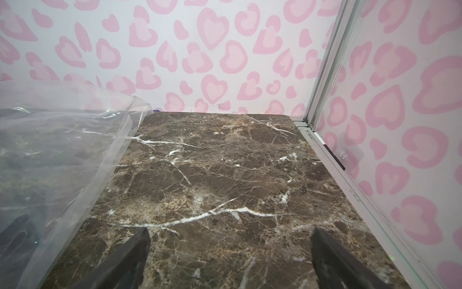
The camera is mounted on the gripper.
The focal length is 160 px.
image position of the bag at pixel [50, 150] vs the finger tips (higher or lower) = higher
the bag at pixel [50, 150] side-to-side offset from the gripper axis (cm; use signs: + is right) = -33.9
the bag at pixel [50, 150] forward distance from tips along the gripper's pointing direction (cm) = 20.3
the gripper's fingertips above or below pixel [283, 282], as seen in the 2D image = above
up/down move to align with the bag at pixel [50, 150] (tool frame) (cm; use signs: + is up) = -5.7
